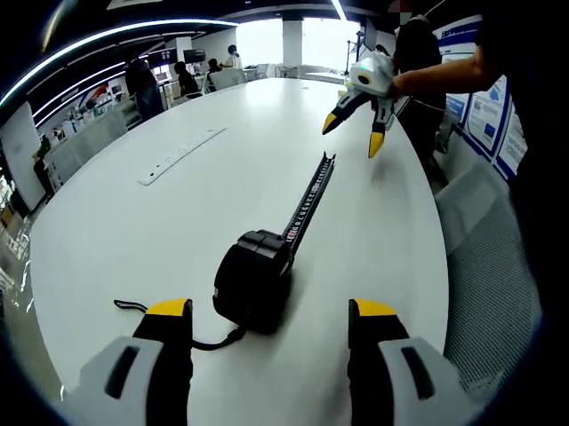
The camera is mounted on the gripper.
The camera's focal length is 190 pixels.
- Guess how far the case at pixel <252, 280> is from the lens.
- roughly 121 mm
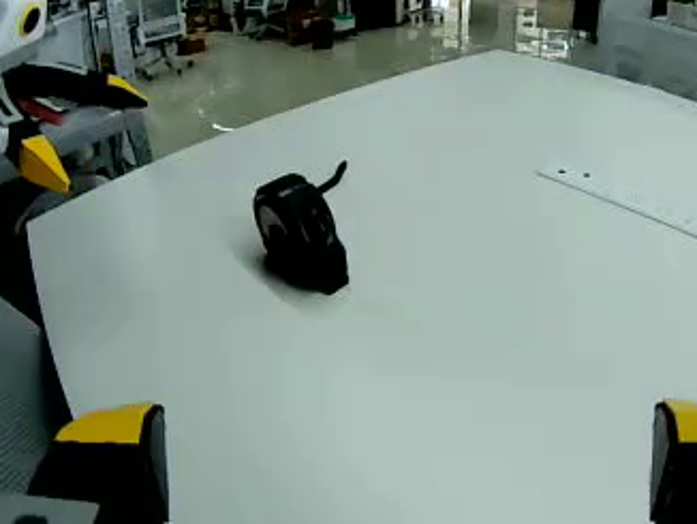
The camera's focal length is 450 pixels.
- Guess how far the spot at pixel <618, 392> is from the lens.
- roughly 282 mm
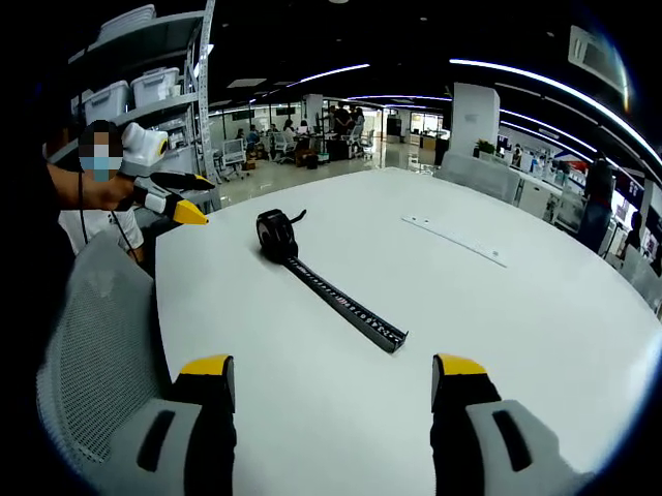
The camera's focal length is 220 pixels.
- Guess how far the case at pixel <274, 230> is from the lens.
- roughly 360 mm
